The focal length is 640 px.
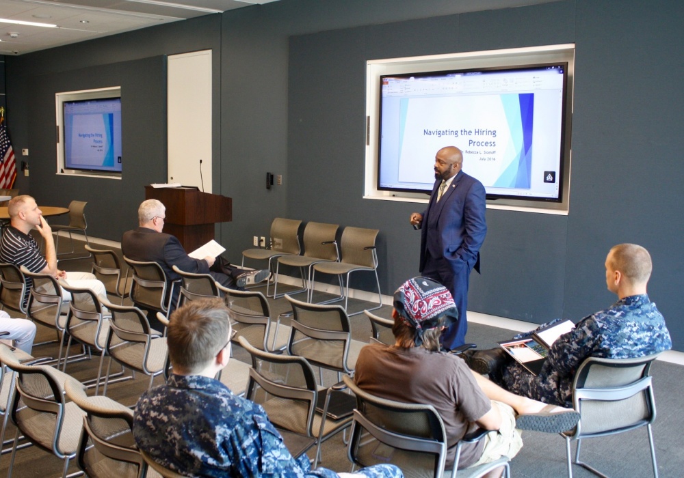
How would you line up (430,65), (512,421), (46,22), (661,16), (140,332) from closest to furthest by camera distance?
(512,421)
(140,332)
(661,16)
(430,65)
(46,22)

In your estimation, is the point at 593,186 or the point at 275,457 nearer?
the point at 275,457

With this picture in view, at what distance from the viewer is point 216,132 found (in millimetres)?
8852

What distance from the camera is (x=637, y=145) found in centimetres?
520

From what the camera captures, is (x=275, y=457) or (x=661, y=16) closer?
(x=275, y=457)

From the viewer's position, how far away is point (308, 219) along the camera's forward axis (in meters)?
7.69

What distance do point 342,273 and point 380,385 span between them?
13.2ft

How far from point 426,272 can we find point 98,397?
3.12 metres

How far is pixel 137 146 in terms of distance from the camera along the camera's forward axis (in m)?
10.3

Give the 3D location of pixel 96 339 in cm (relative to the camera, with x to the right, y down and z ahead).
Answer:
(-152, 62, 399)

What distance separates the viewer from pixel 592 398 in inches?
113

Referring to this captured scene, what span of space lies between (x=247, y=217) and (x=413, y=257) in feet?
8.84

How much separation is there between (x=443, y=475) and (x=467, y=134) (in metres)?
4.42

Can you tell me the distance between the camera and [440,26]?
6.32 m

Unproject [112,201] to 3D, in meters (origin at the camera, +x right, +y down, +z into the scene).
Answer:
(-3.85, -0.63, 10.80)

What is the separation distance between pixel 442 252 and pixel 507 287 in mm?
1253

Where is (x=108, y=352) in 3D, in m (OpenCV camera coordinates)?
(-1.39, 0.68, 3.84)

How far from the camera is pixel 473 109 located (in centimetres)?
623

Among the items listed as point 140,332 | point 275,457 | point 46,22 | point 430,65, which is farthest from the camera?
point 46,22

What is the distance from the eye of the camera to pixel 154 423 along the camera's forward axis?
6.11ft

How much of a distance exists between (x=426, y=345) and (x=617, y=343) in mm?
1048

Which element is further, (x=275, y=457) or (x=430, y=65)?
(x=430, y=65)

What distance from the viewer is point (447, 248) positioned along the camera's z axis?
5.11 m
